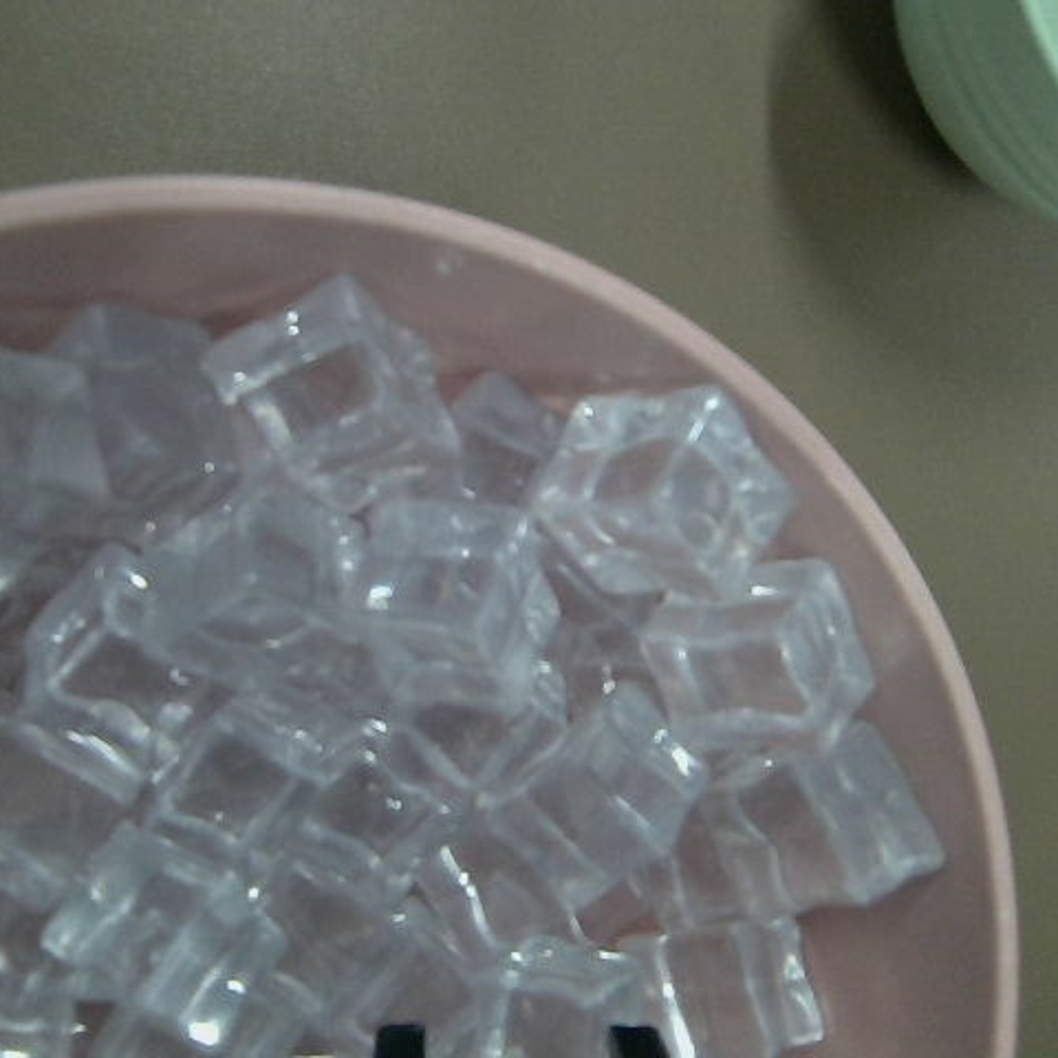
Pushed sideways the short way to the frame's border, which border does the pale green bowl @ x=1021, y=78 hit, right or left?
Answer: right
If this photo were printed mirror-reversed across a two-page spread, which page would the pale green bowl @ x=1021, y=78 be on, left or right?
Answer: left
